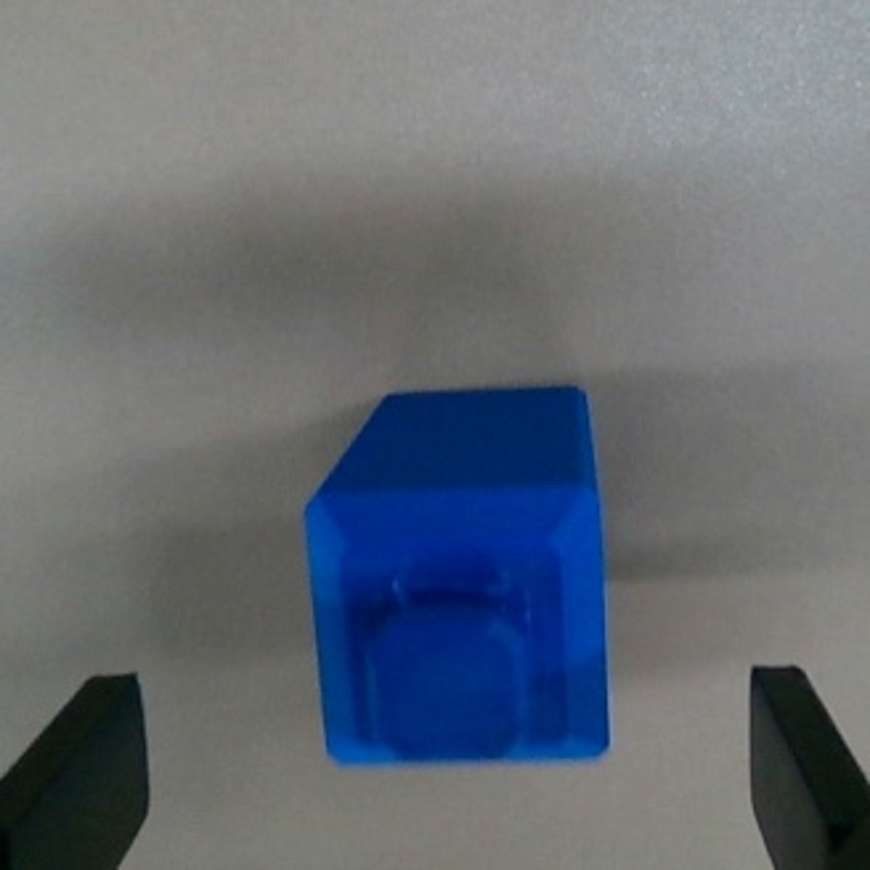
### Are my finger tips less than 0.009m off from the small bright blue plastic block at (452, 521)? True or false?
False

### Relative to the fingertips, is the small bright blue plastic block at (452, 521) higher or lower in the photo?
Higher

